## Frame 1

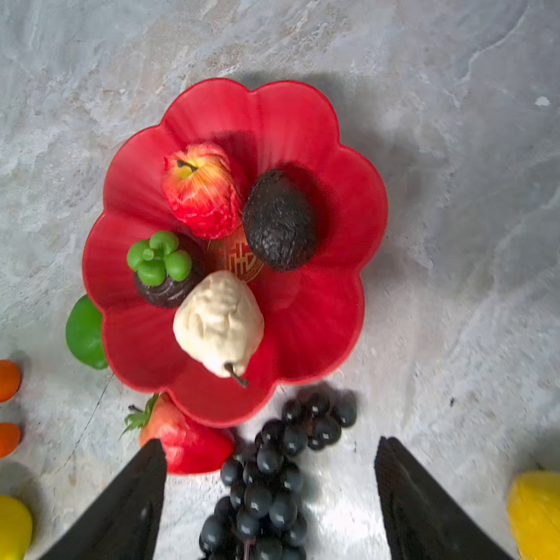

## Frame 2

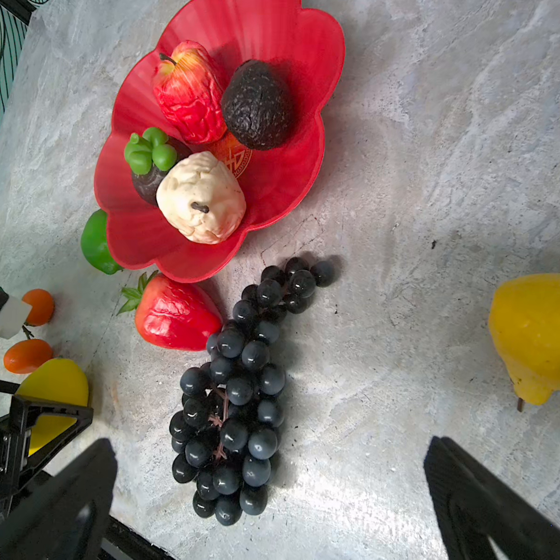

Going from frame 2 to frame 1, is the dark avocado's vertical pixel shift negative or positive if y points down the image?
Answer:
positive
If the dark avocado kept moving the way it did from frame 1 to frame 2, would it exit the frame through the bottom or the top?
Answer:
the top
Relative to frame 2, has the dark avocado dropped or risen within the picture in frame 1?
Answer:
dropped
